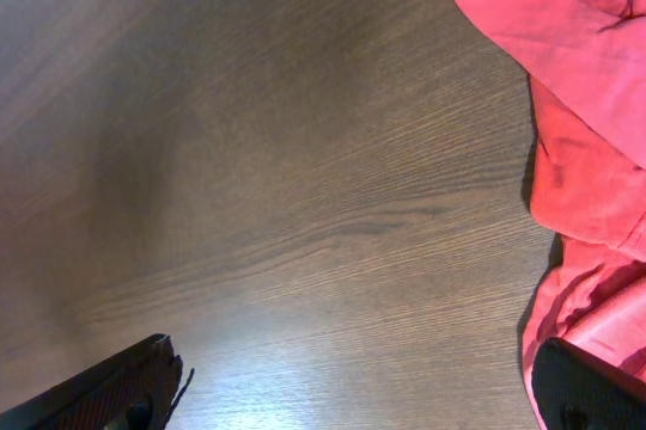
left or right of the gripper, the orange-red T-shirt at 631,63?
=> right
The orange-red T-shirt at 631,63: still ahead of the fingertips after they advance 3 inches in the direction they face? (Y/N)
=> Y
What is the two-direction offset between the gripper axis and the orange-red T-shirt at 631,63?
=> 6.4 inches to the right, then 2.3 inches up
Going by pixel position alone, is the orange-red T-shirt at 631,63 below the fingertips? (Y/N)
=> N
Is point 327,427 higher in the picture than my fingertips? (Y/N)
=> N
